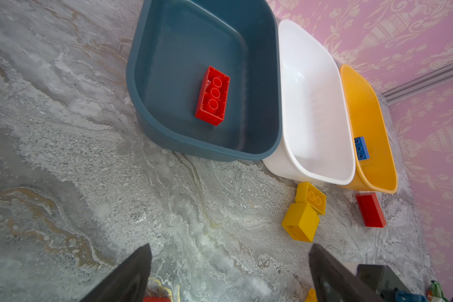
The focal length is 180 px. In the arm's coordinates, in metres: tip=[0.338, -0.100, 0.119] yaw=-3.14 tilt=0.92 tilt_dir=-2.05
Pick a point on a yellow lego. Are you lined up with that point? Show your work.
Yellow lego: pixel (309, 194)
Spot straight below the gripper: (174, 236)
Gap right in the picture ≈ 0.197 m
Gap up in the picture ≈ 0.046 m
Picture right, in the arm's axes = (cos(yaw), sin(yaw)) = (cos(-3.14), sin(-3.14)) = (-1.000, -0.002)
Picture up, in the arm's axes = (-sin(yaw), cos(yaw)) = (0.002, -1.000)
Move = gap right × picture right + gap up × picture up = 0.197 × (-1.000, -0.002) + 0.046 × (0.002, -1.000) = (-0.197, -0.046) m
Target = tip + move = (0.338, -0.100) + (-0.197, -0.046) = (0.141, -0.146) m
Distance to move = √((-0.197)² + (-0.046)²) = 0.202 m
Lined up (within 0.02 m)? 0.202 ≥ 0.02, so no
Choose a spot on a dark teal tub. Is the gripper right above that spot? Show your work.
Dark teal tub: pixel (193, 35)
Spot straight below the gripper: (174, 236)
Gap right in the picture ≈ 0.001 m
Gap up in the picture ≈ 0.250 m
Picture right, in the arm's axes = (cos(yaw), sin(yaw)) = (cos(-3.14), sin(-3.14)) = (-1.000, -0.002)
Picture up, in the arm's axes = (-sin(yaw), cos(yaw)) = (0.002, -1.000)
Move = gap right × picture right + gap up × picture up = 0.001 × (-1.000, -0.002) + 0.250 × (0.002, -1.000) = (-0.001, -0.250) m
Target = tip + move = (0.338, -0.100) + (-0.001, -0.250) = (0.337, -0.350) m
Distance to move = √((-0.001)² + (-0.250)²) = 0.250 m
Lined up (within 0.02 m)? 0.250 ≥ 0.02, so no
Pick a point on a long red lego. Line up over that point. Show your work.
Long red lego: pixel (212, 102)
Spot straight below the gripper: (174, 236)
Gap right in the picture ≈ 0.026 m
Gap up in the picture ≈ 0.143 m
Picture right, in the arm's axes = (cos(yaw), sin(yaw)) = (cos(-3.14), sin(-3.14)) = (-1.000, -0.002)
Picture up, in the arm's axes = (-sin(yaw), cos(yaw)) = (0.002, -1.000)
Move = gap right × picture right + gap up × picture up = 0.026 × (-1.000, -0.002) + 0.143 × (0.002, -1.000) = (-0.026, -0.143) m
Target = tip + move = (0.338, -0.100) + (-0.026, -0.143) = (0.312, -0.243) m
Distance to move = √((-0.026)² + (-0.143)²) = 0.145 m
Lined up before the move (within 0.02 m)? 0.145 ≥ 0.02, so no
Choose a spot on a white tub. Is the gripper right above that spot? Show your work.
White tub: pixel (313, 154)
Spot straight below the gripper: (174, 236)
Gap right in the picture ≈ 0.246 m
Gap up in the picture ≈ 0.120 m
Picture right, in the arm's axes = (cos(yaw), sin(yaw)) = (cos(-3.14), sin(-3.14)) = (-1.000, -0.002)
Picture up, in the arm's axes = (-sin(yaw), cos(yaw)) = (0.002, -1.000)
Move = gap right × picture right + gap up × picture up = 0.246 × (-1.000, -0.002) + 0.120 × (0.002, -1.000) = (-0.246, -0.120) m
Target = tip + move = (0.338, -0.100) + (-0.246, -0.120) = (0.092, -0.220) m
Distance to move = √((-0.246)² + (-0.120)²) = 0.274 m
Lined up (within 0.02 m)? 0.274 ≥ 0.02, so no
